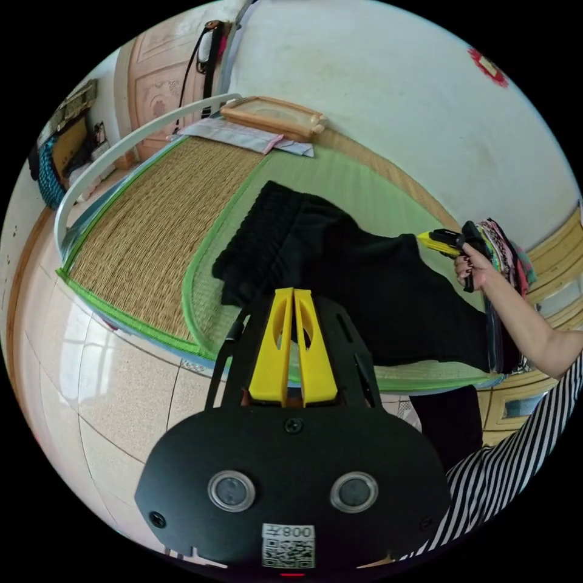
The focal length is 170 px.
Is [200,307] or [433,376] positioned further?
[433,376]

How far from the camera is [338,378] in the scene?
2.63 inches

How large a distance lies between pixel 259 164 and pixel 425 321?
1.860 feet

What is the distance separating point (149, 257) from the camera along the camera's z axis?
210mm

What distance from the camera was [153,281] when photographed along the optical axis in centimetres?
20.4

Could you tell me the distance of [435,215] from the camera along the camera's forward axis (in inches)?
25.18

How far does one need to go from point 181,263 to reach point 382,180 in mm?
747

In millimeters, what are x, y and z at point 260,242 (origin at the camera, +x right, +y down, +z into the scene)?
(-43, -69, 206)

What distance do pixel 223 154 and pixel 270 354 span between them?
512 millimetres

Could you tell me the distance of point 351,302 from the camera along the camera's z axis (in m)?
0.285

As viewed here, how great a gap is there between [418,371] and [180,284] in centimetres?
48.5

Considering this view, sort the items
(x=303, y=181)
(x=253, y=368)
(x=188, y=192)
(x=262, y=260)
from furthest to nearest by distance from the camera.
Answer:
1. (x=303, y=181)
2. (x=188, y=192)
3. (x=262, y=260)
4. (x=253, y=368)

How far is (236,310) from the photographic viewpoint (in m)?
0.232

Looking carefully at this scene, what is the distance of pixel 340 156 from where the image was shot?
497 mm

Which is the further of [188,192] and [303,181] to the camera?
[303,181]

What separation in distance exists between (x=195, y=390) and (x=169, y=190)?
2.470ft

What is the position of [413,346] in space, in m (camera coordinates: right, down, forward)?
(0.254, 0.103, 0.306)

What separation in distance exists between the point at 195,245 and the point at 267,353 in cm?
24.8

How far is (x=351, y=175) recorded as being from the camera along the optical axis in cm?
46.8

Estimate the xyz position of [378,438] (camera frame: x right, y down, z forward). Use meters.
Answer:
(0.028, 0.047, 0.041)

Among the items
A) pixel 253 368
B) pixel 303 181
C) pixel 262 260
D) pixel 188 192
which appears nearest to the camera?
pixel 253 368

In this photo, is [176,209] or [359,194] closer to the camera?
[176,209]

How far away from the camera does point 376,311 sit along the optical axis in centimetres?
30.0
